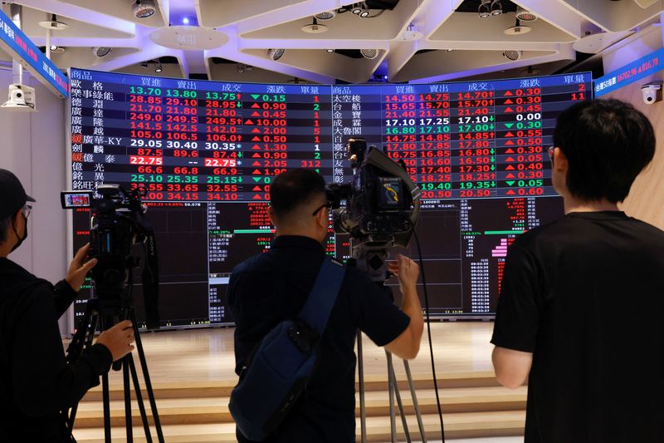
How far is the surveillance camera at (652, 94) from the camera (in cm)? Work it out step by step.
Edges: (651, 82), (651, 104)
Actual span ≈ 20.1 cm
Apparent span = 104 − 82 = 22 px
Focal length ≈ 570 px
Distance = focal length × actual span / apparent span = 570 × 20.1 / 22 = 520.8 cm
